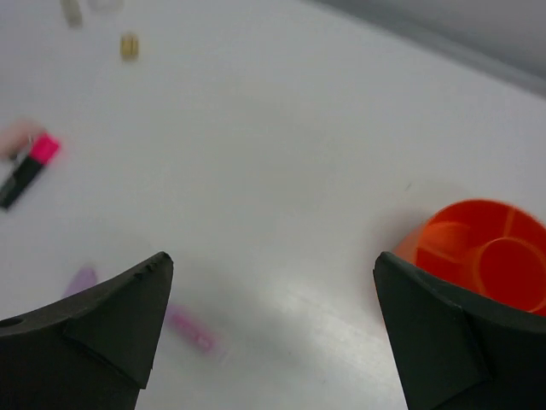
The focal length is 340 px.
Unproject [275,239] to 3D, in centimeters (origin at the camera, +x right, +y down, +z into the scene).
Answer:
(-0.3, 3.8, 39.6)

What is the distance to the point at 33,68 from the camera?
47.1 centimetres

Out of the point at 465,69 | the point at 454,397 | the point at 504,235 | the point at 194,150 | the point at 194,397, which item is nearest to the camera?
the point at 454,397

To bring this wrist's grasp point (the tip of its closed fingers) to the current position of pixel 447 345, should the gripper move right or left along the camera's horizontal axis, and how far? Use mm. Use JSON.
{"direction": "right", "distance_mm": 46}

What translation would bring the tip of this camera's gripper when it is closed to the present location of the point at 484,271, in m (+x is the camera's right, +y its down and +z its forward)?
(0.185, 0.033, 0.145)

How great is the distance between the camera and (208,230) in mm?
400

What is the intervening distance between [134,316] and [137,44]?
48.7cm

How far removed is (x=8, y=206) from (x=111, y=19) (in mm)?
306

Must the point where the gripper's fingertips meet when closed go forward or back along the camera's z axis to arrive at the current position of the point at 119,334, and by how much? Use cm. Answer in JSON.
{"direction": "back", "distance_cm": 5.1}

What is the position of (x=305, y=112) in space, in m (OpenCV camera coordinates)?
(0.038, -0.127, 0.448)

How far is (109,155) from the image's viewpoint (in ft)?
1.41

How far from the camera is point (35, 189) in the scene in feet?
1.36

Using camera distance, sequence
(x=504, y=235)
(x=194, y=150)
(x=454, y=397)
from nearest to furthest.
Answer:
(x=454, y=397) → (x=504, y=235) → (x=194, y=150)

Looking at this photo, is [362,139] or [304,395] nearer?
[304,395]

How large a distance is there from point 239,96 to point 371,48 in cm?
20.4

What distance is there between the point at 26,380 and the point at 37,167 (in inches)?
17.37

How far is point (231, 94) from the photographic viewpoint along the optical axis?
1.501 ft

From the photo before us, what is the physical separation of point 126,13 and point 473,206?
1.769 feet

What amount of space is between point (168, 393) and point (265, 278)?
6.10 inches

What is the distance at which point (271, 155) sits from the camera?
1.410 feet

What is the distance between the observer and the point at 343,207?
0.41 meters

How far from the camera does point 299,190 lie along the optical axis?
415 mm

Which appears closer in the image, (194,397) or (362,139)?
(194,397)

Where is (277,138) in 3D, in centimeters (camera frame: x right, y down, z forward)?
(0.1, -8.9, 43.7)

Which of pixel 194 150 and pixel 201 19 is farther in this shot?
pixel 201 19

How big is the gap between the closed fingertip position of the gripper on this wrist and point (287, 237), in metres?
0.25

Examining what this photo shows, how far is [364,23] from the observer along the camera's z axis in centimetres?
49.7
